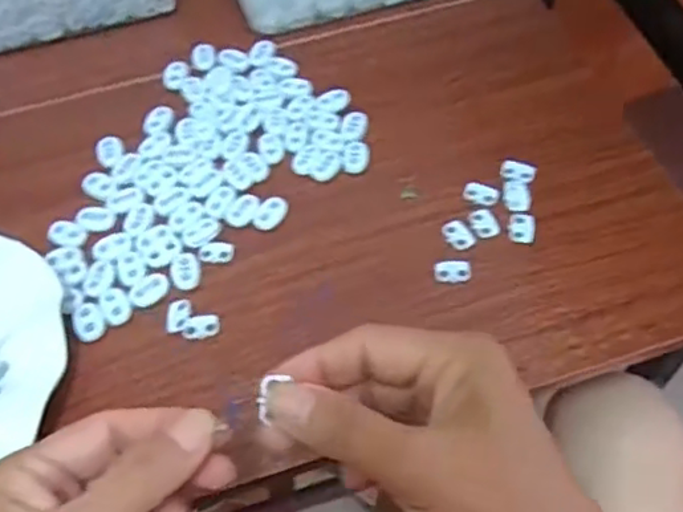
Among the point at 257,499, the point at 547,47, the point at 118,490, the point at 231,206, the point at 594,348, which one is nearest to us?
the point at 118,490

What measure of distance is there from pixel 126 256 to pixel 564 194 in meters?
0.262

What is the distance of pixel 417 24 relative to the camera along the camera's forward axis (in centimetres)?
53.4

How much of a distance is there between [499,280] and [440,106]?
14.0 cm

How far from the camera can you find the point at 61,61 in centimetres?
53.4

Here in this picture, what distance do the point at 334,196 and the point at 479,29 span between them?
18.7 cm

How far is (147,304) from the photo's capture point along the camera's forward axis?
0.407m

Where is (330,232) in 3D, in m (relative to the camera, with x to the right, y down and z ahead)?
(-0.006, -0.014, 0.433)

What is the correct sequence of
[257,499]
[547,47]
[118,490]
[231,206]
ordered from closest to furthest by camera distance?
1. [118,490]
2. [231,206]
3. [547,47]
4. [257,499]

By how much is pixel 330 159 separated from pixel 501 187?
0.345 ft

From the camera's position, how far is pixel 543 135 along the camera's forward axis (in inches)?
18.71

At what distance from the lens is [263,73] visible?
1.638ft

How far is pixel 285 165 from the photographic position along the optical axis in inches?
18.02

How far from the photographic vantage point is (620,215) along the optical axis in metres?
0.436

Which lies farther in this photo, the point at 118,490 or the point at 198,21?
the point at 198,21

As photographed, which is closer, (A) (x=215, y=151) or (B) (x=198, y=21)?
(A) (x=215, y=151)

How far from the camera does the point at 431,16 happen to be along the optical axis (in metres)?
0.539

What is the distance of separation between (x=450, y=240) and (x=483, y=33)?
190 millimetres

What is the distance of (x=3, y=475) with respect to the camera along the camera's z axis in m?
0.260

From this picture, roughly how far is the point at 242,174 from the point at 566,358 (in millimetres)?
217

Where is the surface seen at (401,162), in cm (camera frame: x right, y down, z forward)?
(3.7, -5.8, 46.0)

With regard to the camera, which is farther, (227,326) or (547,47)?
(547,47)

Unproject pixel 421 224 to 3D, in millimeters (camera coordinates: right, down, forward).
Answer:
(47, -18, 432)
